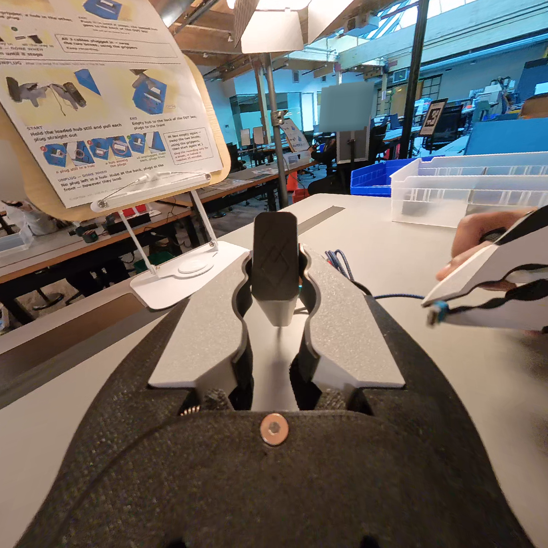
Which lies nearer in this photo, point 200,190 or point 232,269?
point 232,269

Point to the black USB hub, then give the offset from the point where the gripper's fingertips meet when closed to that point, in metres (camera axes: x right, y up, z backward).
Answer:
[275, 261], offset (0.001, -0.009, 0.033)

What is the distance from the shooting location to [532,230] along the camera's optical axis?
162mm

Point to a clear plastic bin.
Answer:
(474, 189)

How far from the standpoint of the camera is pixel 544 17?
162.50 inches

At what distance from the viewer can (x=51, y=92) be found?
32.6 centimetres

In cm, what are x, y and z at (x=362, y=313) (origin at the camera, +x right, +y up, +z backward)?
(3.3, -1.5, -8.6)

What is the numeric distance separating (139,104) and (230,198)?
157.9 cm

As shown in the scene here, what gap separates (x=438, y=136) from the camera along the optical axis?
4169mm

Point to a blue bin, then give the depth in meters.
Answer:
[370, 177], 0.898 meters

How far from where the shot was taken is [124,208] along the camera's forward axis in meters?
0.40

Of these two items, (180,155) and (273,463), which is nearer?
(273,463)

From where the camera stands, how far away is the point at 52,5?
0.34 m

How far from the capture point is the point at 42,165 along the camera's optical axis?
0.33 meters

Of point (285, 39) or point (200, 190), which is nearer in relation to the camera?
point (285, 39)

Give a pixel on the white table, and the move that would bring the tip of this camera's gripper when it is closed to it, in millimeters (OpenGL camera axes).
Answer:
(385, 243), offset (221, 45, -303)

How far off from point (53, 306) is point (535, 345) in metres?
3.08

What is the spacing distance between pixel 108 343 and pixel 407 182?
0.60m

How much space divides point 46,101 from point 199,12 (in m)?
5.55

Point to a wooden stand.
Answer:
(215, 128)

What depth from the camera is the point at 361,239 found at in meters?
0.49

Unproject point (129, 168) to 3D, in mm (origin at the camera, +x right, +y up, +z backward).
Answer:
(-247, 181, -394)
